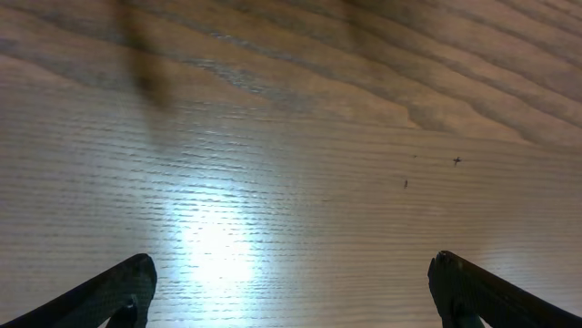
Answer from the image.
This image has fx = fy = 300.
<question>please estimate depth for pixel [277, 108]
Tell me briefly.</question>
<answer>The distance between the lens and pixel [277, 108] is 0.150 metres.</answer>
<question>Checking: how far is pixel [255, 264] from pixel [434, 36]? Tell me briefly.</question>
<answer>The straight-line distance between pixel [255, 264] and pixel [434, 36] is 0.165 metres.</answer>
<question>what is distance between pixel [298, 210] and pixel [381, 276]
Tell me briefly.</question>
<answer>As the crow flies, pixel [298, 210] to pixel [381, 276] is 0.091 metres.</answer>
<question>Say the depth of pixel [255, 264]. Tell me briefly.</question>
<answer>Pixel [255, 264] is at a depth of 0.183 metres.</answer>
<question>Guess how far pixel [400, 161] is from the lens. Tell me briefly.</question>
<answer>From the lens, pixel [400, 161] is about 0.181 metres away.</answer>
<question>What's the depth of pixel [381, 276] in this frame? Tell me briefly.</question>
<answer>The camera's distance to pixel [381, 276] comes out to 0.216 metres.</answer>
<question>what depth is pixel [298, 210] at
Tell me briefly.</question>
<answer>Along the camera's viewing axis, pixel [298, 210] is 0.176 metres out.</answer>
<question>What's the depth of pixel [426, 88] in this frame? Tell me briefly.</question>
<answer>The z-distance from the camera to pixel [426, 88] is 0.167 metres.</answer>
